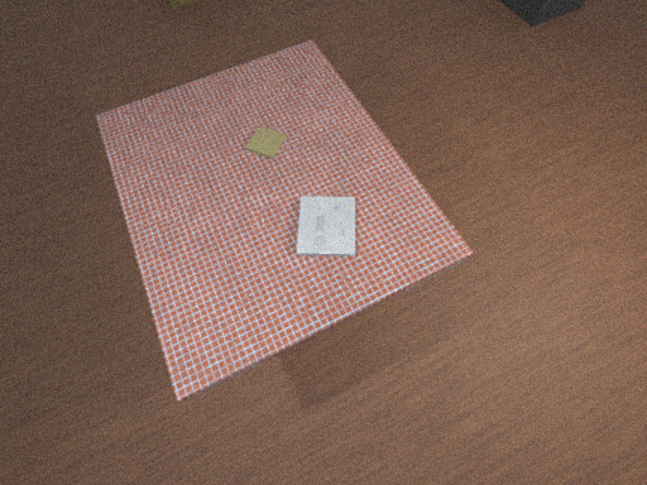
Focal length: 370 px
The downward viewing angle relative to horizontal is 63°.
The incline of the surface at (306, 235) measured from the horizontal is 1°.
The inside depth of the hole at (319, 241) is 0.9 cm.
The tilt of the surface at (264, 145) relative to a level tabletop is 1°.
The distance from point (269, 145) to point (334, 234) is 35.7 cm.
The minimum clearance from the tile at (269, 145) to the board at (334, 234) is 16.8 cm.
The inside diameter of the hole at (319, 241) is 3.2 cm.
